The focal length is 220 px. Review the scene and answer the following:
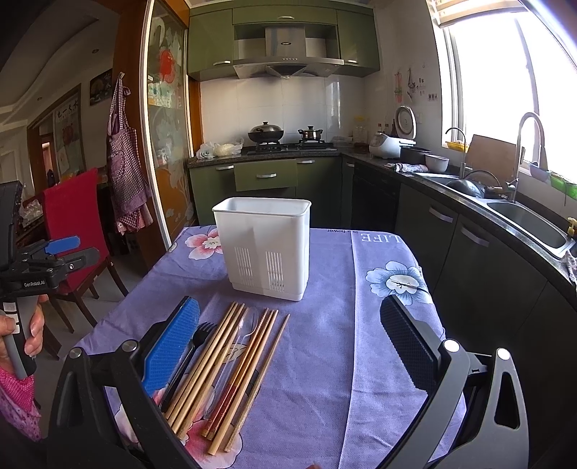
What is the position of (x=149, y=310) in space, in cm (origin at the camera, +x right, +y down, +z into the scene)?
(-25.2, 13.3, 33.5)

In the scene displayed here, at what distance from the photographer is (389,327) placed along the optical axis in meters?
0.096

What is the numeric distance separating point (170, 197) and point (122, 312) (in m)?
1.228

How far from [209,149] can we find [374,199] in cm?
145.0

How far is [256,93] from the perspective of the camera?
6.155 feet

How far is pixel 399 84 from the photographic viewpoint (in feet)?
4.568

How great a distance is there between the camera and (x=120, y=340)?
26.5cm

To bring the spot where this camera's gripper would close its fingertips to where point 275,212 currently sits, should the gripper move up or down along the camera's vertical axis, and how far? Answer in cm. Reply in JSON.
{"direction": "up", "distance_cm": 7.7}

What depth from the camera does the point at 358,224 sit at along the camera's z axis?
5.050 feet

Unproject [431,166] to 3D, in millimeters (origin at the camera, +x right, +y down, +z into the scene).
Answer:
(789, -390, 979)

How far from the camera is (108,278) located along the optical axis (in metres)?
1.535

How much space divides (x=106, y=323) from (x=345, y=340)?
42.1 centimetres

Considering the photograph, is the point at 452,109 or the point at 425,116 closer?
the point at 452,109

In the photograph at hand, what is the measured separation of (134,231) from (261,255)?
1.408 metres

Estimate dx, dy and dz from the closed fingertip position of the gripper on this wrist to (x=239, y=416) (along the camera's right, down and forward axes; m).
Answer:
(-0.053, 0.161, 0.055)

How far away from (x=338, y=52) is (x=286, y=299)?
210.6 cm

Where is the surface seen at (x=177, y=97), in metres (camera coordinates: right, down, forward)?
(-0.868, -1.112, 1.349)

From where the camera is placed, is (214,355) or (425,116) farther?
(425,116)

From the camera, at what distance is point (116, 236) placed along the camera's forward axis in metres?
1.908

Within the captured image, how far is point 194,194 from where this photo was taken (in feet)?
5.745

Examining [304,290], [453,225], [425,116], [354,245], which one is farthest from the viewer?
[425,116]

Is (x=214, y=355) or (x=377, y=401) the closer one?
(x=377, y=401)

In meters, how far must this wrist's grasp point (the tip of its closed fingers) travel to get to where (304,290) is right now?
0.258

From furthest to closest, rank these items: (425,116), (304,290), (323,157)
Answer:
(323,157) → (425,116) → (304,290)

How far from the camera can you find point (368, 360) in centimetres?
24.7

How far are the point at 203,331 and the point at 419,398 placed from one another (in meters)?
0.315

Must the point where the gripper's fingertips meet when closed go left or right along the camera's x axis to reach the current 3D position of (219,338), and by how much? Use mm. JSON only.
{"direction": "left", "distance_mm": 99}
